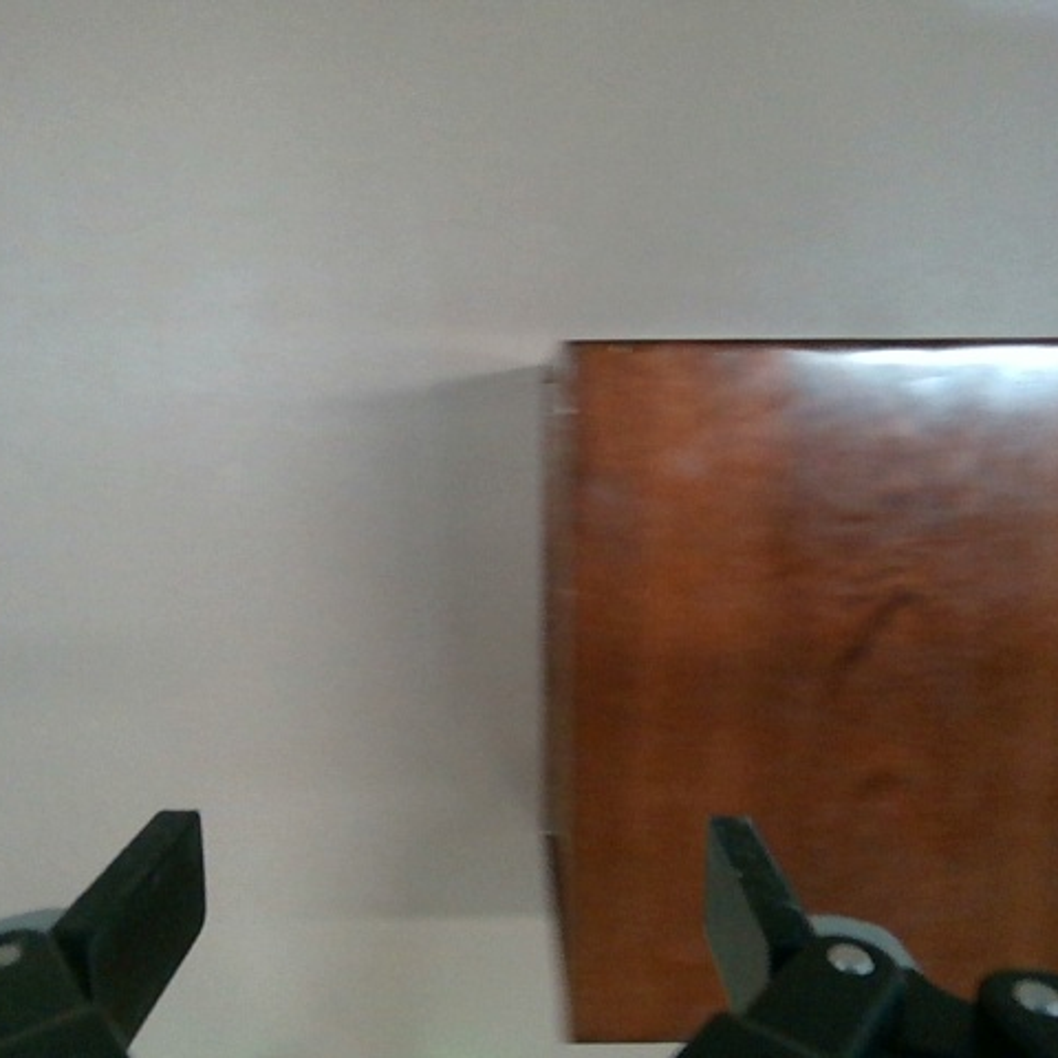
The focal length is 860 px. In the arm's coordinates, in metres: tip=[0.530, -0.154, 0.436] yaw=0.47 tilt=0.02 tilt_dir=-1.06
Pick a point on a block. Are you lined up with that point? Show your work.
Block: pixel (832, 556)
Going straight down, the gripper lands at: (493, 558)
Gap right in the picture ≈ 0.159 m
Gap up in the picture ≈ 0.026 m
Picture right, in the arm's axes = (cos(yaw), sin(yaw)) = (cos(0.47), sin(0.47)) = (0.892, 0.453)
Picture up, in the arm's axes = (-sin(yaw), cos(yaw)) = (-0.453, 0.892)
Move = gap right * picture right + gap up * picture up = 0.159 * (0.892, 0.453) + 0.026 * (-0.453, 0.892) = (0.130, 0.095) m
Target = tip + move = (0.530, -0.154) + (0.130, 0.095) = (0.660, -0.059) m
Length of the move = sqrt(0.130^2 + 0.095^2) = 0.161 m
Lined up (within 0.02 m)? 0.161 >= 0.02, so no
